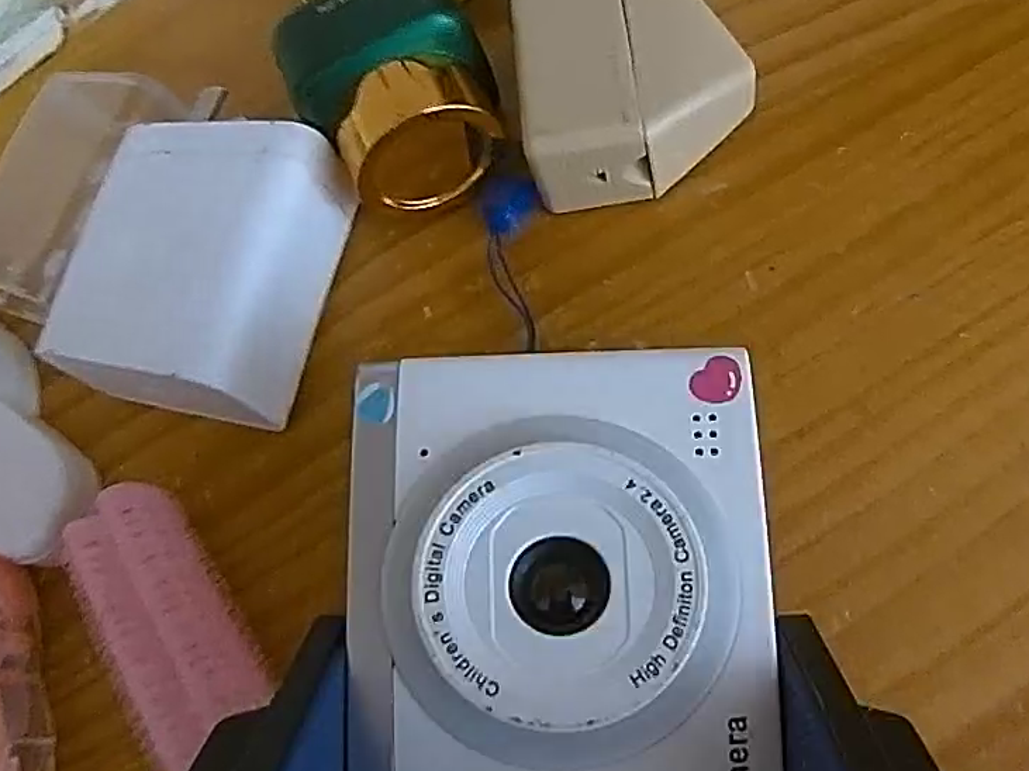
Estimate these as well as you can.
I need the width of the gold cap near column 415, row 137.
(a) 5.9 inches (b) 2.0 inches (c) 3.4 inches (d) 1.1 inches
(d) 1.1 inches
how far away is the beige case near column 635, row 79 from the camera in this shot
(a) 6.0 inches (b) 9.3 inches
(a) 6.0 inches
dist the beige case near column 635, row 79 to the gold cap near column 415, row 137?
(a) 0.8 inches (b) 1.7 inches (c) 0.4 inches
(b) 1.7 inches
